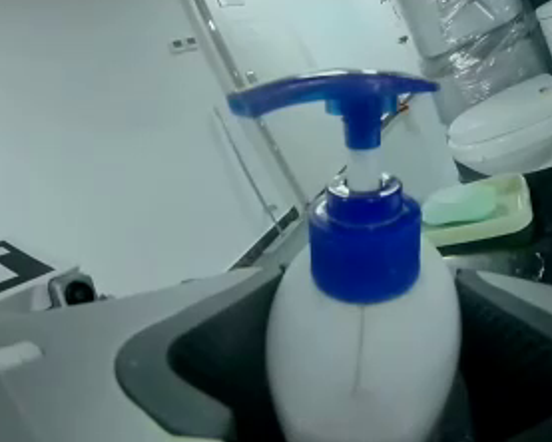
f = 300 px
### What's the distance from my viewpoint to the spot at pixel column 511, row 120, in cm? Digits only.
64.3

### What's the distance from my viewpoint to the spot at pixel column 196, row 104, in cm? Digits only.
190.6

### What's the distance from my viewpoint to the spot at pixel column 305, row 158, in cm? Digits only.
237.5

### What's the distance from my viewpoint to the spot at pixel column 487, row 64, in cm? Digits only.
86.0

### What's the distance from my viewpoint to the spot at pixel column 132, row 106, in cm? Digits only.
167.9

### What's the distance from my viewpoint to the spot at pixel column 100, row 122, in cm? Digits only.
157.8

